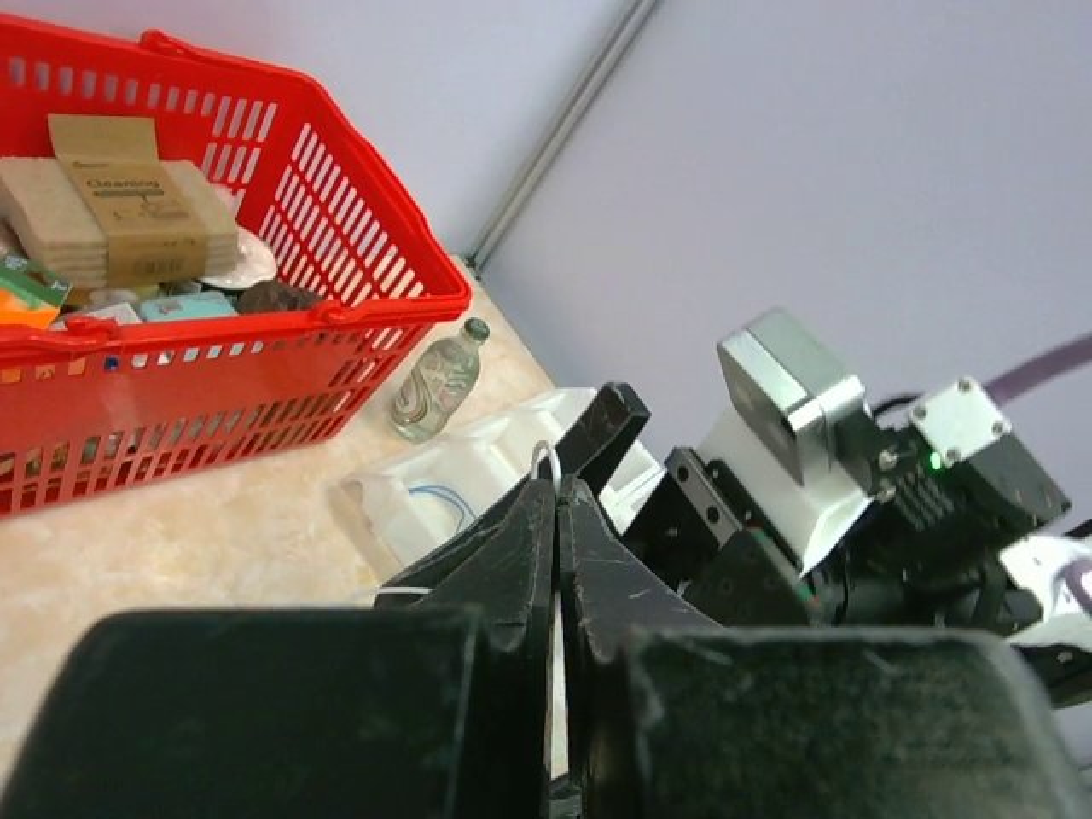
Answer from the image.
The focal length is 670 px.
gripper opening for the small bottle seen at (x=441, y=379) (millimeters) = 65
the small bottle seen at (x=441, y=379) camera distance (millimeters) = 698
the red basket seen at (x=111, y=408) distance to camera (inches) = 17.1
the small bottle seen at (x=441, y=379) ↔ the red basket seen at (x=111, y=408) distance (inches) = 12.5
